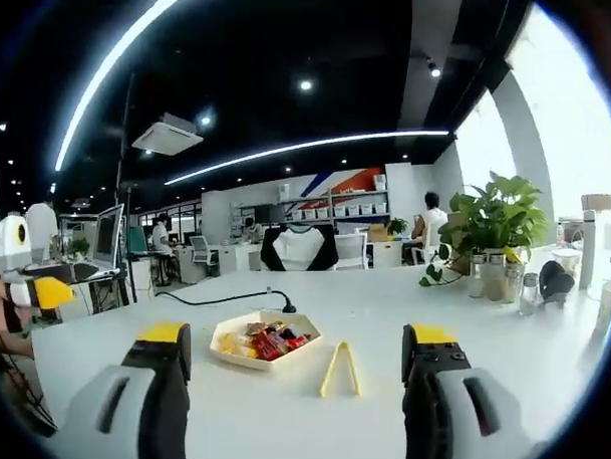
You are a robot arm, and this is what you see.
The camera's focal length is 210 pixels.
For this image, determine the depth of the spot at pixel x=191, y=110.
Approximately 247.5 centimetres.
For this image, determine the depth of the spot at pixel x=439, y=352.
Approximately 6.2 centimetres.
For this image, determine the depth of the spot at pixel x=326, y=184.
Approximately 528.0 centimetres.
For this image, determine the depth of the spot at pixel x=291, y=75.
Approximately 217.3 centimetres.
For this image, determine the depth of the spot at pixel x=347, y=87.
Approximately 246.8 centimetres.
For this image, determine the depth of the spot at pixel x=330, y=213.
Approximately 505.0 centimetres.
